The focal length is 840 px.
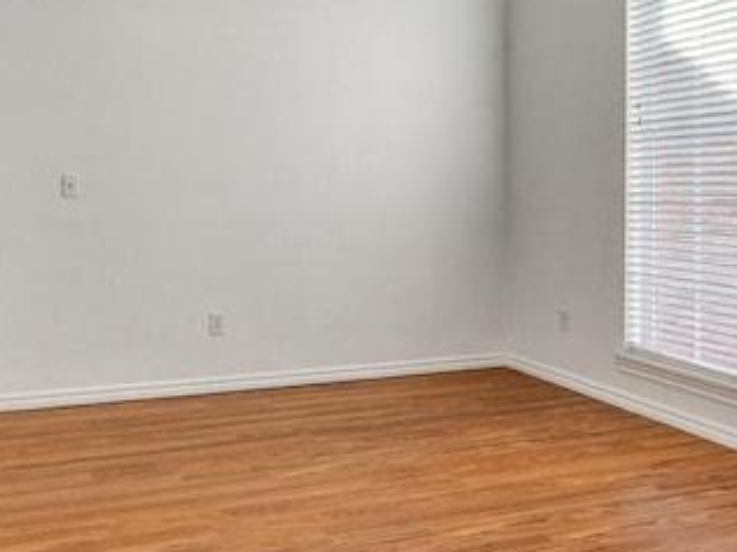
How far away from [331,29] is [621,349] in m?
2.42

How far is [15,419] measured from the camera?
13.8 feet

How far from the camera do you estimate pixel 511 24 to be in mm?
5283

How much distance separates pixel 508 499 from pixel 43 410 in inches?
96.4

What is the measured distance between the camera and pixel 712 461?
375cm

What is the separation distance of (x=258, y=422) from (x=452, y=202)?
1915 mm

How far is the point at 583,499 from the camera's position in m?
3.31

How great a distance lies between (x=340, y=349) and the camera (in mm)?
5105

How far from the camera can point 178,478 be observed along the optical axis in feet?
11.3

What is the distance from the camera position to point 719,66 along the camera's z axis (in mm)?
3883

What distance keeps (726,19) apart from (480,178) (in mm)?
1885

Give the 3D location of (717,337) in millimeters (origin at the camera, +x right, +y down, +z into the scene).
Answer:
(1606, 269, 4031)

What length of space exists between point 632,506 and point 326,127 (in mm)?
2668

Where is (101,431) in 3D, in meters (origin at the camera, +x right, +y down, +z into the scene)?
(-1.27, 0.72, 4.04)

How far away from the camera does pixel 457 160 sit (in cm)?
529

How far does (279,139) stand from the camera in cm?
478

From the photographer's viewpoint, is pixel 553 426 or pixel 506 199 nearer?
pixel 553 426

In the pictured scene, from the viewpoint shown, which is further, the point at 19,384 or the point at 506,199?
the point at 506,199

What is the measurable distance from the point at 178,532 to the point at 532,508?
1.26m

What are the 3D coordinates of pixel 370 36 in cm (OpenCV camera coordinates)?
(1, -146, 496)

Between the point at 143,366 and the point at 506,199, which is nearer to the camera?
the point at 143,366

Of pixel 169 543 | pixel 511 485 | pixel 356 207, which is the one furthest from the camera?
pixel 356 207

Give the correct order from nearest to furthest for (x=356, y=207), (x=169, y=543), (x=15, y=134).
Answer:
(x=169, y=543), (x=15, y=134), (x=356, y=207)
